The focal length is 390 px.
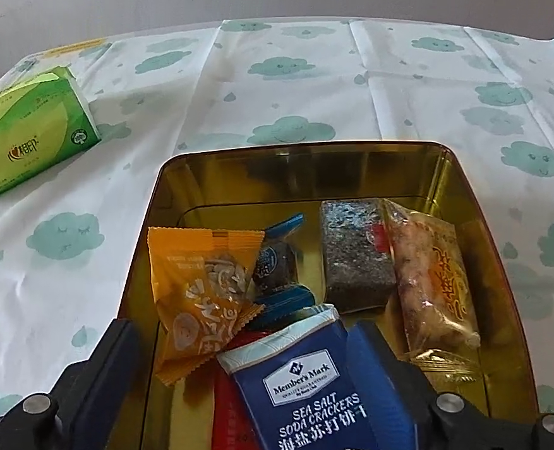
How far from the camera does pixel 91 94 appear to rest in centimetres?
39.9

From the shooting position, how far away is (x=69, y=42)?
1.143 metres

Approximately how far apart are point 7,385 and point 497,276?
0.282 metres

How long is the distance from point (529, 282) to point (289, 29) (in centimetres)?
40.7

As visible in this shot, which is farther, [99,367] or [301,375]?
[301,375]

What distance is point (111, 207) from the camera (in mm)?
273

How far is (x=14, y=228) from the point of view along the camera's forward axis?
0.268m

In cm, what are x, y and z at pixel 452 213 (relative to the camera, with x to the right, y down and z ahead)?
(10.7, -0.7, 22.0)

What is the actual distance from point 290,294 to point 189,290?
5.6cm

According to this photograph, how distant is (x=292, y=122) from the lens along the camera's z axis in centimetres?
32.1

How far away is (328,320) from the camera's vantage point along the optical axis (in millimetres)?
163

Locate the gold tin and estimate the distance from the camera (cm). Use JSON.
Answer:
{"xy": [176, 175], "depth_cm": 22.9}

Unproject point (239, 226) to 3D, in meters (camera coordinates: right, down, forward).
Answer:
(-0.024, 0.001, 0.251)

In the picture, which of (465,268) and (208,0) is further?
(208,0)

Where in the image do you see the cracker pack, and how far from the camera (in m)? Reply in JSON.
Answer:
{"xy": [326, 428], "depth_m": 0.139}

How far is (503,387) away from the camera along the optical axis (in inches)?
5.93

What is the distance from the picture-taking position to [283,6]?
3.398 ft

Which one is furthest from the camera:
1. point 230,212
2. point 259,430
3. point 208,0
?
point 208,0

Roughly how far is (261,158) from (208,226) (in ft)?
0.191
